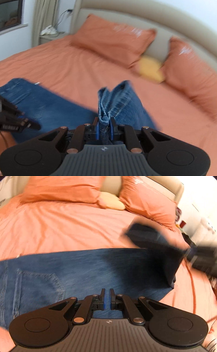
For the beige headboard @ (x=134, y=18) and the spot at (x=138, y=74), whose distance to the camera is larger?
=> The beige headboard @ (x=134, y=18).
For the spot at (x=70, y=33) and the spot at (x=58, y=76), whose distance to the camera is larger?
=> The spot at (x=70, y=33).
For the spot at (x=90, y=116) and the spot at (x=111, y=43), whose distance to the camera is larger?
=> The spot at (x=111, y=43).
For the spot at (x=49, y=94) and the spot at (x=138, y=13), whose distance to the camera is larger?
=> The spot at (x=138, y=13).
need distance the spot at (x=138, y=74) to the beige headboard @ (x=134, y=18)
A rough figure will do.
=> 575 mm.
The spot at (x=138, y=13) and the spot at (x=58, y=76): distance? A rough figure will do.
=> 861 mm.
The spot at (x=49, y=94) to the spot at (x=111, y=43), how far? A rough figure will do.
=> 553 mm.
